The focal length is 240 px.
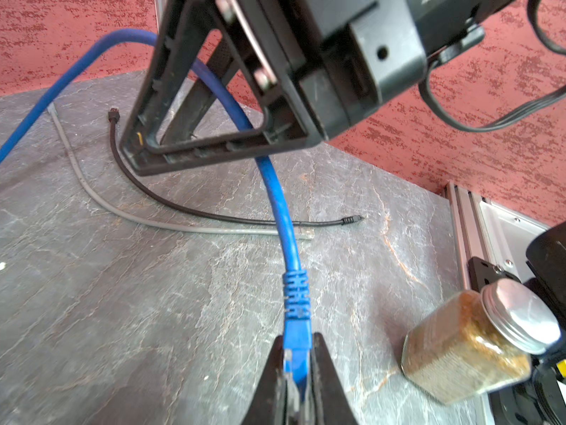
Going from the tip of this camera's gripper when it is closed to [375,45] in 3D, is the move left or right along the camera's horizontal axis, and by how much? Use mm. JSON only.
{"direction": "right", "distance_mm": 17}

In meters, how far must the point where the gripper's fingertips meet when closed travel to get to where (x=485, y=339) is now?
0.15

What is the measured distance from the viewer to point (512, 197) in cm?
45.9

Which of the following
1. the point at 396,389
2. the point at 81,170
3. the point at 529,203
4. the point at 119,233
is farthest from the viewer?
the point at 529,203

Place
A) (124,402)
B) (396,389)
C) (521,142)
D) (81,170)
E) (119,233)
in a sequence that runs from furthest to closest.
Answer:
(521,142)
(81,170)
(119,233)
(396,389)
(124,402)

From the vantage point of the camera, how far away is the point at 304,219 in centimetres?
33.5

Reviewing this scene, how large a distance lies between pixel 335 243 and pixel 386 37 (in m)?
0.28

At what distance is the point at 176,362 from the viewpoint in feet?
0.65

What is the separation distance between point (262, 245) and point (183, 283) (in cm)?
9.2

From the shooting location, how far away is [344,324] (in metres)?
0.24

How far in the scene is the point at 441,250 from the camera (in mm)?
346

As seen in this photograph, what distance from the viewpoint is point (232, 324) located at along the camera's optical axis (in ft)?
0.73

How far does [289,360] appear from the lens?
74 millimetres

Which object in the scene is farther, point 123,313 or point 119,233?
point 119,233

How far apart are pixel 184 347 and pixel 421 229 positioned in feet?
1.18

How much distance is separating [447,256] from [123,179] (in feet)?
1.51

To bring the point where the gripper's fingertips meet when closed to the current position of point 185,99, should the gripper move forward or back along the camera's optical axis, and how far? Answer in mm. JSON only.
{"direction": "forward", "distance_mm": 29}

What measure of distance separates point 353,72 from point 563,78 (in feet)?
1.74

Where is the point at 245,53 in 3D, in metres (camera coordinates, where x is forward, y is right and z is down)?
(0.080, -0.012, -0.049)

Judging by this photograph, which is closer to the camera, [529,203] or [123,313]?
[123,313]

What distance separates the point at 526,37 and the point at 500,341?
444 mm

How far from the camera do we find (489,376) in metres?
0.16

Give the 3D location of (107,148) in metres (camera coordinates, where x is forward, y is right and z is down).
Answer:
(0.354, -0.246, -0.084)

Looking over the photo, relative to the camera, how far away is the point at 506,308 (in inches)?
5.77

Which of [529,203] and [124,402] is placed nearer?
[124,402]

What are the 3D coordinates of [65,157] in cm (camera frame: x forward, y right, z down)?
(32.9, -27.9, -6.7)

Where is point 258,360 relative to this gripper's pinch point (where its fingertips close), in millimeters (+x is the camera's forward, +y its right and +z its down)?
(113, -26, 68)
